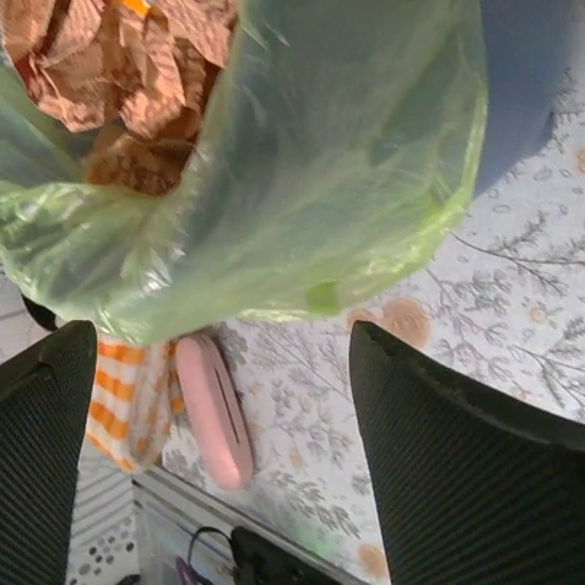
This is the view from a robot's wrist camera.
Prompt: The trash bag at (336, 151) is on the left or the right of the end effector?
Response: right

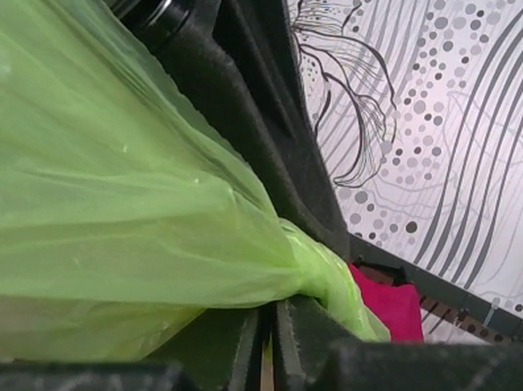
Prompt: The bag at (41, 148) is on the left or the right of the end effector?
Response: left

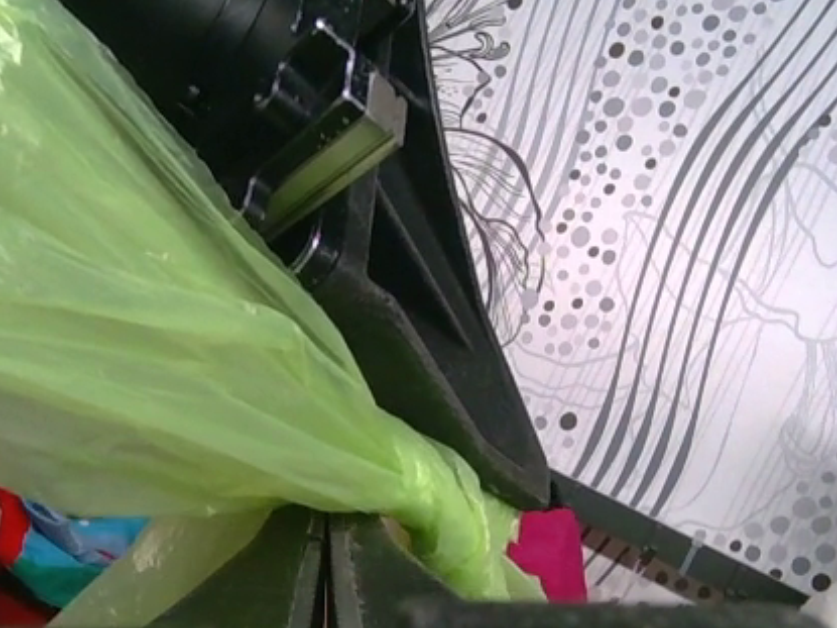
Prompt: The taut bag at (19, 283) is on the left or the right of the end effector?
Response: left

